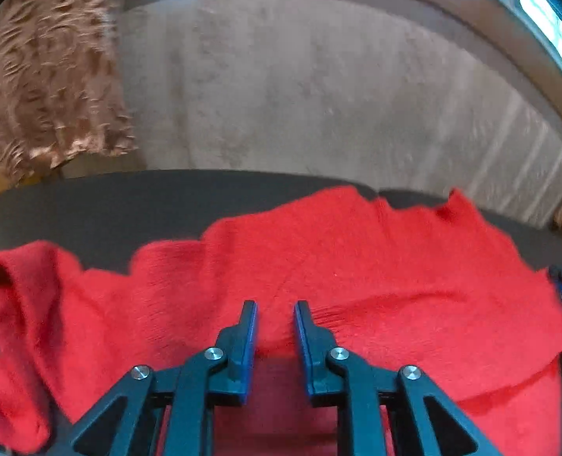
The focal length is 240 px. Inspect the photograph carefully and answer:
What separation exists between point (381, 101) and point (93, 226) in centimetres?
48.7

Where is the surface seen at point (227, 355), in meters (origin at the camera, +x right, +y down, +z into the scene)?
(-0.019, 0.046, 0.077)

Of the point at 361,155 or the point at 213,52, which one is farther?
the point at 361,155

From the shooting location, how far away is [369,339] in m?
0.123

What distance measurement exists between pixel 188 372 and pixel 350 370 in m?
0.054

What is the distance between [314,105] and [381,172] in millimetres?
212

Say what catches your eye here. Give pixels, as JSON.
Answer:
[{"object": "red sweater", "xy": [377, 275]}]

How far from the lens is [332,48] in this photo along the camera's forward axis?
31.6 cm

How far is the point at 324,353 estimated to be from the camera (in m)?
0.082

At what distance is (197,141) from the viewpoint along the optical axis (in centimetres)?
46.2

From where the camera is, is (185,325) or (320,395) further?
(185,325)

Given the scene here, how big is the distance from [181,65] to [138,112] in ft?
0.471

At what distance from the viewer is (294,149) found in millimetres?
473

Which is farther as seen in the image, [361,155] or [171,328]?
[361,155]

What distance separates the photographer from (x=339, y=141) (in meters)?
0.451

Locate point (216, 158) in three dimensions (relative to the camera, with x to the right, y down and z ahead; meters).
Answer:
(-0.140, -0.152, 0.493)

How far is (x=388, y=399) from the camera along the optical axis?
62 millimetres

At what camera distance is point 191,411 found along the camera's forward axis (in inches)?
1.88
